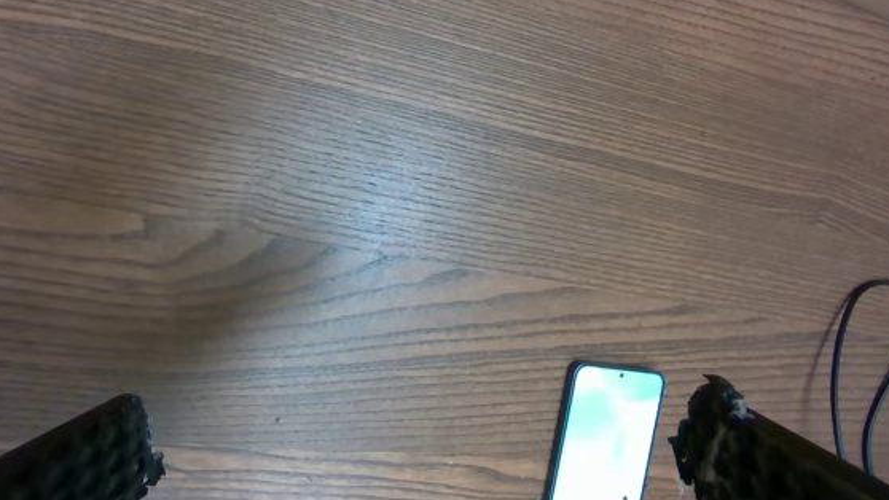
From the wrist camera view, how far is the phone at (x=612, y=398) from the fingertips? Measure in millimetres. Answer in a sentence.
Right now, the phone is 305 millimeters from the gripper tips.
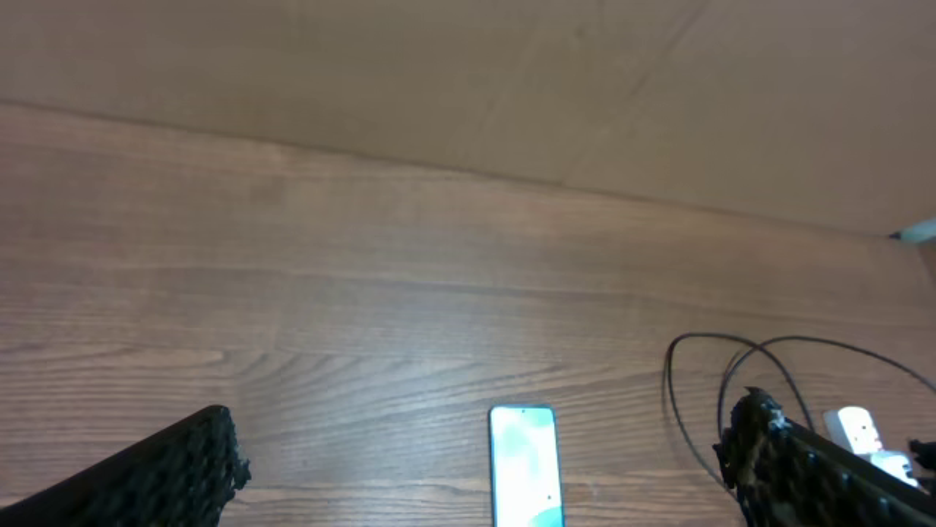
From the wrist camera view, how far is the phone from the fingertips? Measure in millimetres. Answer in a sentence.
Right now, the phone is 449 millimeters from the gripper tips.
